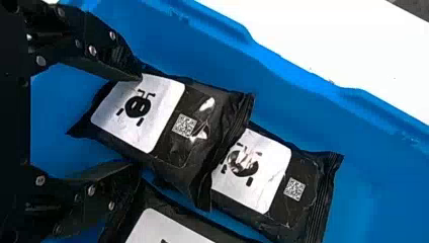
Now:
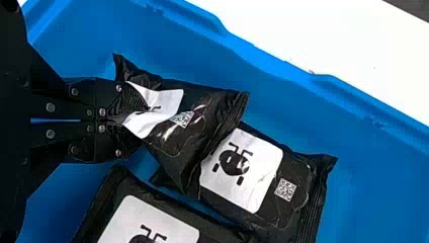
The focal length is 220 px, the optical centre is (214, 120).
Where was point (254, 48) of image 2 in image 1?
[282, 59]
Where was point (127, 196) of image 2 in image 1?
[147, 209]
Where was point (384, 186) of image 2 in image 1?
[411, 204]
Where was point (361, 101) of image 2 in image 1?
[393, 117]
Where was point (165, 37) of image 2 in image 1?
[189, 46]
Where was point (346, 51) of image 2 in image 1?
[366, 62]
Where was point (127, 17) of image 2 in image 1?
[151, 25]
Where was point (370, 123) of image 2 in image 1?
[400, 138]
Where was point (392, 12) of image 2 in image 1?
[411, 23]
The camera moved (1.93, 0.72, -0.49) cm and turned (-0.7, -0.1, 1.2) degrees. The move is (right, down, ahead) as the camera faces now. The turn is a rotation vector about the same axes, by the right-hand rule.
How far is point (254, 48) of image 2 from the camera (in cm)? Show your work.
In image 1: (282, 59)
Lens distortion: small
With the camera's turn undone = (282, 59) rotated by (0.7, 0.1, -1.2) degrees = (281, 55)
Shift in x = 281 − 254 = 27 px
Pixels from centre = 281 − 214 = 67 px
Depth = (focal length × move right − pixels from centre × move ahead) / shift = (220 × 1.93 − 67 × (-0.49)) / 27 = (424.6 − (-32.83)) / 27 = 457.43 / 27 = 16.9 cm
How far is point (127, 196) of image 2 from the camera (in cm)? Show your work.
In image 1: (147, 209)
Lens distortion: small
With the camera's turn undone = (147, 209) rotated by (0.7, 0.1, -1.2) degrees = (150, 207)
Shift in x = 150 − 127 = 23 px
Pixels from centre = 150 − 214 = -64 px
Depth = (focal length × move right − pixels from centre × move ahead) / shift = (220 × 1.93 − (-64) × (-0.49)) / 23 = (424.6 − 31.36) / 23 = 393.24 / 23 = 17.1 cm
